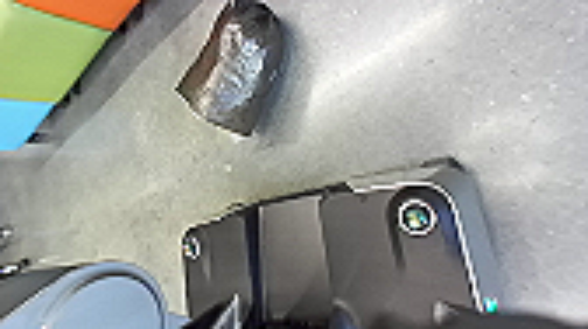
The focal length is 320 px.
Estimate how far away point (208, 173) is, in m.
1.14
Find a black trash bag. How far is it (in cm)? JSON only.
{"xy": [243, 75], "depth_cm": 80.5}
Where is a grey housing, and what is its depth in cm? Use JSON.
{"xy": [99, 299], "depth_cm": 30.4}
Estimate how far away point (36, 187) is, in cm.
201.4
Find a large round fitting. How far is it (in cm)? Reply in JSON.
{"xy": [414, 218], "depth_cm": 47.8}
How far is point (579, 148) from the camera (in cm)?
59.8
